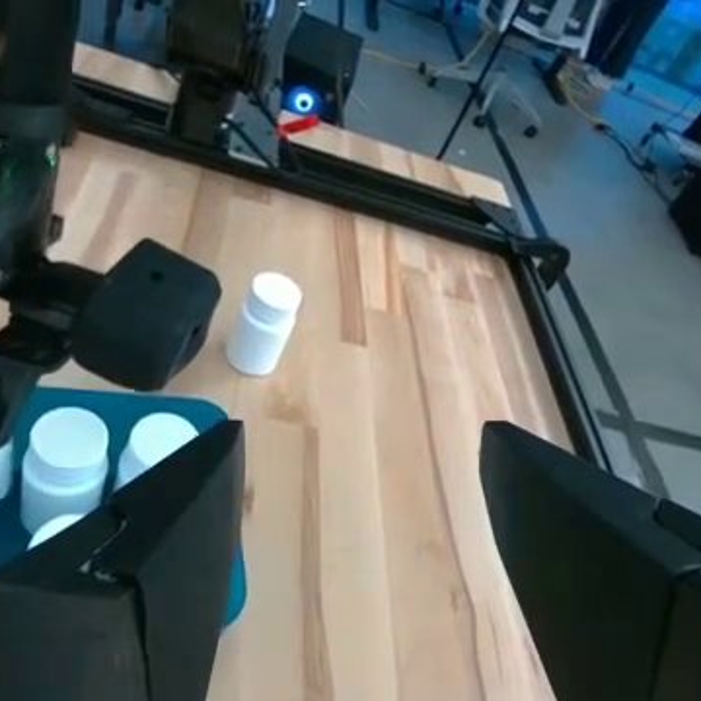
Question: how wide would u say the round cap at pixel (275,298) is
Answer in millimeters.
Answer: 35 millimeters

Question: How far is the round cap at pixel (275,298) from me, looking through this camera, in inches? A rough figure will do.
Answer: 17 inches

